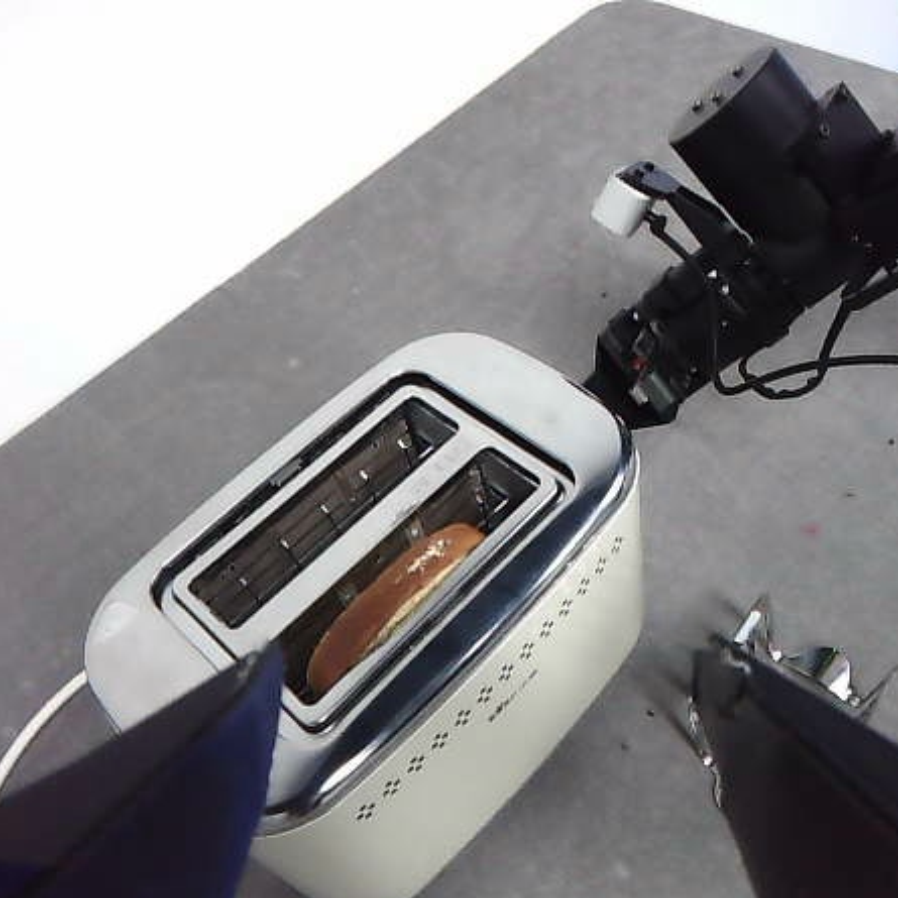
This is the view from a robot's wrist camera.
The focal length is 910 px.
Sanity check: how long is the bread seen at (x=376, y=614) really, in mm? About 96 millimetres.
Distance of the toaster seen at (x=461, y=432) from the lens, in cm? 43.6 centimetres or so.
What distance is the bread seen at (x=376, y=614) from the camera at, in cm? Roughly 38.6 centimetres from the viewpoint.
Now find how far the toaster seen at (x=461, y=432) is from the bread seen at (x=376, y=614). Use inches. approx 3.9 inches
